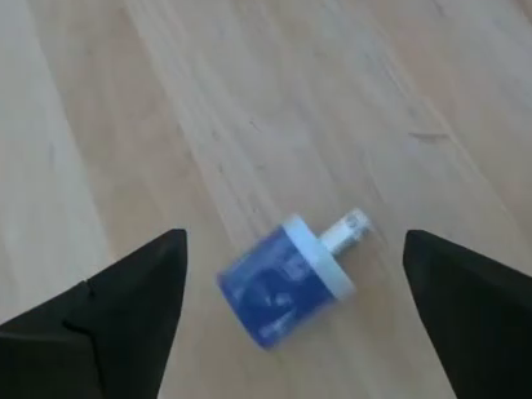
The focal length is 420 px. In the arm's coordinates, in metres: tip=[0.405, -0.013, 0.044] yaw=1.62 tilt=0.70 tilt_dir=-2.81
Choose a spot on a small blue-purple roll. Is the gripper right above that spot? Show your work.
Small blue-purple roll: pixel (286, 280)
Going straight down, the gripper lands at: (304, 252)
Gap right in the image: about -0.005 m
Gap up in the image: about -0.008 m
Image right, in the arm's axes = (cos(yaw), sin(yaw)) = (cos(1.62), sin(1.62)) = (-0.049, 0.999)
Image up, in the arm's axes = (-sin(yaw), cos(yaw)) = (-0.999, -0.049)
Move = gap right * image right + gap up * image up = -0.005 * (-0.049, 0.999) + (-0.008) * (-0.999, -0.049) = (0.008, -0.005) m
Target = tip + move = (0.405, -0.013) + (0.008, -0.005) = (0.413, -0.018) m
Distance to move = sqrt(0.008^2 + (-0.005)^2) = 0.009 m
Lined up (within 0.02 m)? 0.009 < 0.02, so yes
